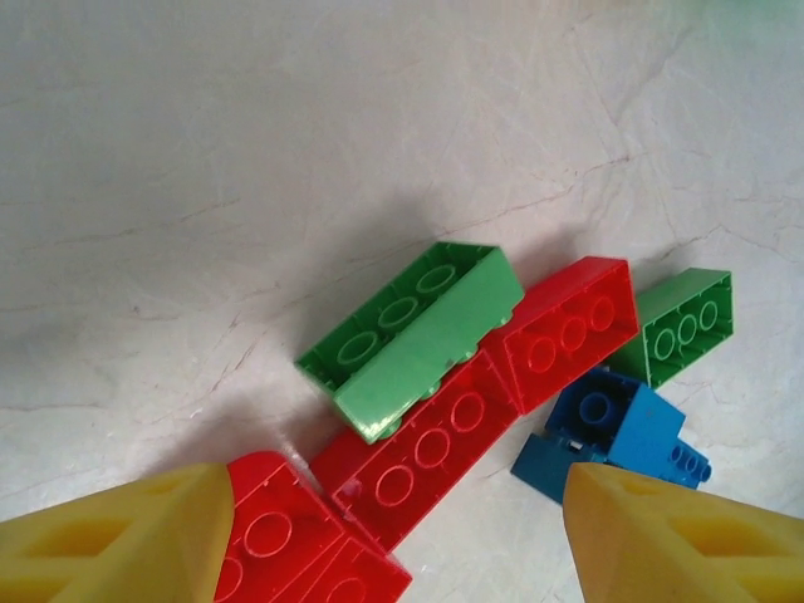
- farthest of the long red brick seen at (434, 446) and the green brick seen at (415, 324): the long red brick
